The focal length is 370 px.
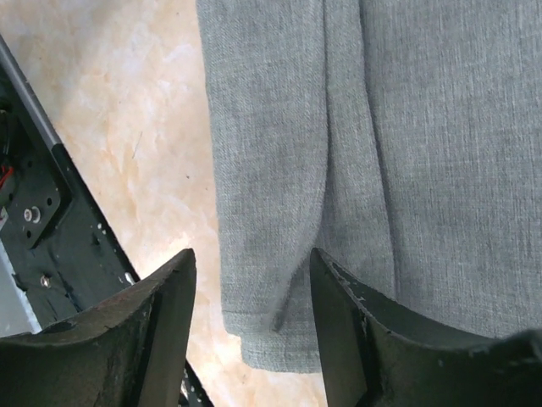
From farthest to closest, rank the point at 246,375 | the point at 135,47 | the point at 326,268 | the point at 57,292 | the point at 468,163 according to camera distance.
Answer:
the point at 57,292, the point at 135,47, the point at 246,375, the point at 468,163, the point at 326,268

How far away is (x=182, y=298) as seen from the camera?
11.9 centimetres

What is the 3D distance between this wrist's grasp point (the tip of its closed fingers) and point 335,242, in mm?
43

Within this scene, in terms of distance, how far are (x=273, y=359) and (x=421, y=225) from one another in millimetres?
92

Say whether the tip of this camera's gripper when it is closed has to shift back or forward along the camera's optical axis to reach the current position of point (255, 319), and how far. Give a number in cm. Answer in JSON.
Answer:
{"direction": "forward", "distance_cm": 2.6}

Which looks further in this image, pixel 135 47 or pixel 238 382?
pixel 135 47

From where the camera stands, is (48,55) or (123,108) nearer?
(123,108)

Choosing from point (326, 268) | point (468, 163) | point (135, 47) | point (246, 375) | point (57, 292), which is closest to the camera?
point (326, 268)

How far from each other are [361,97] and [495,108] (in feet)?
0.173

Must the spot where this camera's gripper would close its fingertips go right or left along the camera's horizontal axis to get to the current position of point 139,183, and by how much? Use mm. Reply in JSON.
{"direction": "left", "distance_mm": 81}

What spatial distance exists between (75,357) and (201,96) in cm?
18.6

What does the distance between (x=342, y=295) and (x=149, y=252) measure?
6.88 inches

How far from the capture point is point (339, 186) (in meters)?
0.168

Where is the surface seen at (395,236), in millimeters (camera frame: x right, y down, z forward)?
(55, 15, 164)

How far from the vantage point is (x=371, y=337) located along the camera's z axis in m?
0.073

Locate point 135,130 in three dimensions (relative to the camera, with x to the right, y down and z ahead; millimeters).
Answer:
(-91, -49, 243)

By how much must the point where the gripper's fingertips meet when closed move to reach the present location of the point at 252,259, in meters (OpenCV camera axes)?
(-0.001, 0.005, 0.024)

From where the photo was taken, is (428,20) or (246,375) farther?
(246,375)

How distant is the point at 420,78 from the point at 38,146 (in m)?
0.280

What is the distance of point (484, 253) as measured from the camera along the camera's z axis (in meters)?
0.148

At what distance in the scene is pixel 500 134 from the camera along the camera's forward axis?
0.144 m

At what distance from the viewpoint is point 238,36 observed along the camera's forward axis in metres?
0.178

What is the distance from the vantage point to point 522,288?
0.143 metres

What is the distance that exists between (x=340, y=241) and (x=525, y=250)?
71 millimetres

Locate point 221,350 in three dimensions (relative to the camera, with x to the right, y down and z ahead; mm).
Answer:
(-29, 87, 214)

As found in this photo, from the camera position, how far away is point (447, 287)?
0.155 m

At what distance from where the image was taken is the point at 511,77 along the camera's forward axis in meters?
0.141
